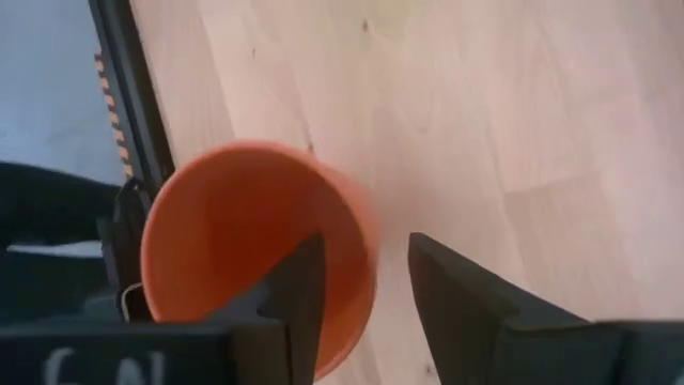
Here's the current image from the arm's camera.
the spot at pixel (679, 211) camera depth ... 6 inches.
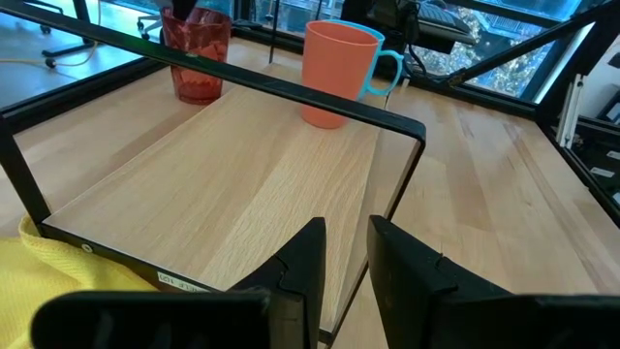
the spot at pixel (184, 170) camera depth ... 11 inches.
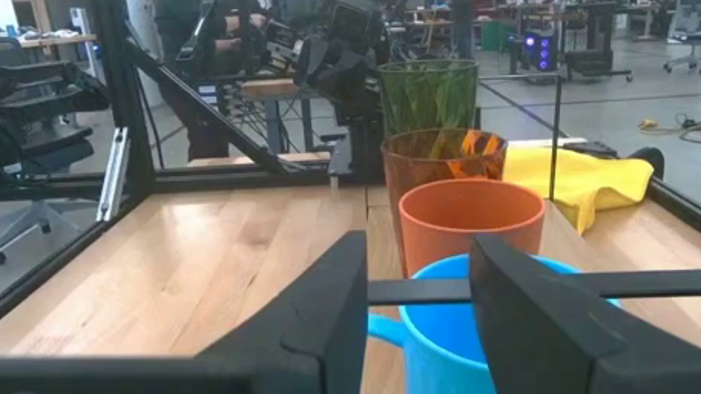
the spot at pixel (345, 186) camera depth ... 30 inches.
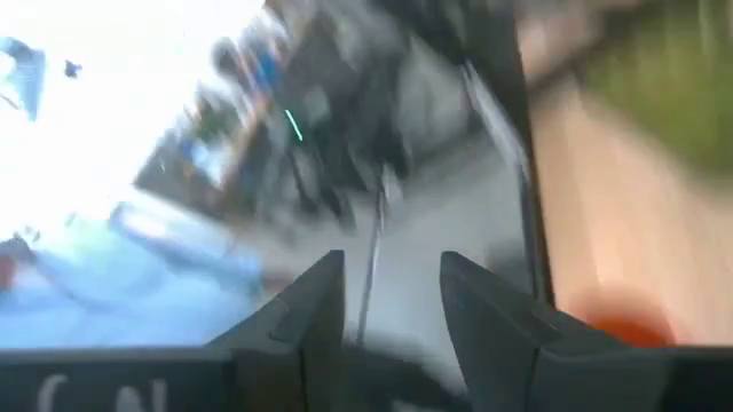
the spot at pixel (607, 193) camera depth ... 16 inches.
